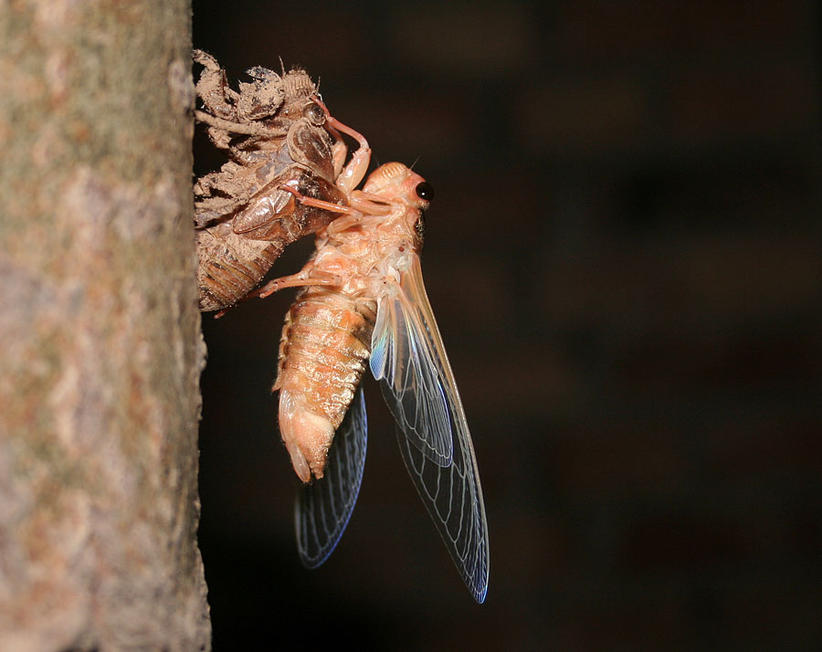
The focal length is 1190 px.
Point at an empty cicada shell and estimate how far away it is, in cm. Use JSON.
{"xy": [259, 173], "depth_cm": 13.7}
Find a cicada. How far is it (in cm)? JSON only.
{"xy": [397, 352], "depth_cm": 16.1}
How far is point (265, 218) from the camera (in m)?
0.134
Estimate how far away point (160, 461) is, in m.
0.101
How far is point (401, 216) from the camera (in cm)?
16.5
